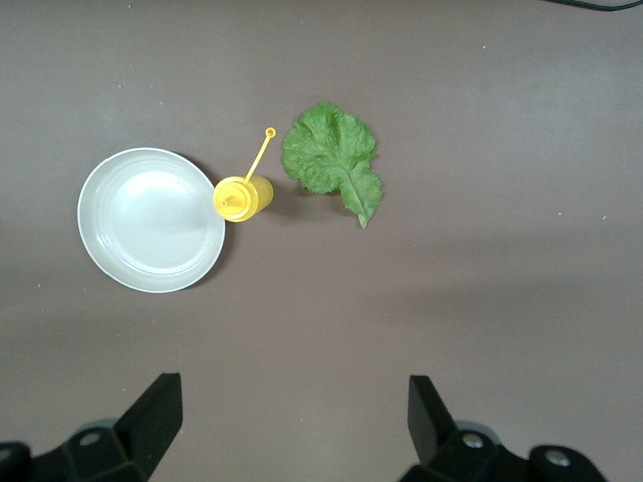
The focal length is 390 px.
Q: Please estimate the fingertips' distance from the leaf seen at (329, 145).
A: 39.5 cm.
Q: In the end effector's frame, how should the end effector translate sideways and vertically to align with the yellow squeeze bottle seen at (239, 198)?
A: Left by 7.2 cm; up by 7.7 cm.
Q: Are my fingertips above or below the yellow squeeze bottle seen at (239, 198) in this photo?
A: Below.
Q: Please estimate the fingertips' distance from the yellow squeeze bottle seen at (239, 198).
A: 26.4 cm.
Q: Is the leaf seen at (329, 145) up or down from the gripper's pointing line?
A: Up.
